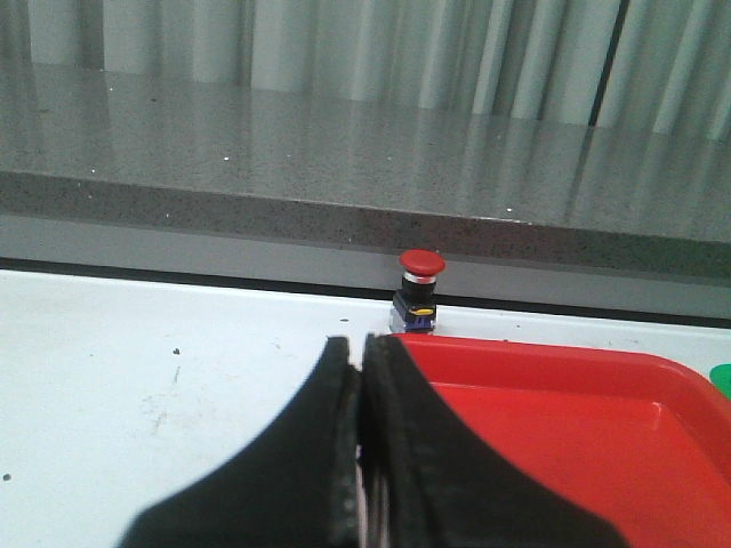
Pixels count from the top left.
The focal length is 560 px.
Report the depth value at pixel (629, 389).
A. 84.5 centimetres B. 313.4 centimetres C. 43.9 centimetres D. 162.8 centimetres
C.

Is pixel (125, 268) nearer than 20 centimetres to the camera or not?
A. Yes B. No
B.

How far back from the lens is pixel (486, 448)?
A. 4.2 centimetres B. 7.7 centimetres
B.

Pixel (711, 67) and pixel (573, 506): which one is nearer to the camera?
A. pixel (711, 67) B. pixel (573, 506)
B.

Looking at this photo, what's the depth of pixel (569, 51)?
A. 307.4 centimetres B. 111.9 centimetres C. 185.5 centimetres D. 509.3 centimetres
B.

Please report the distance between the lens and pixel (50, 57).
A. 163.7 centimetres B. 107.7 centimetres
B.

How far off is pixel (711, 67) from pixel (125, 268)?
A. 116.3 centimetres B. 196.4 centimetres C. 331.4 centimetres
A.

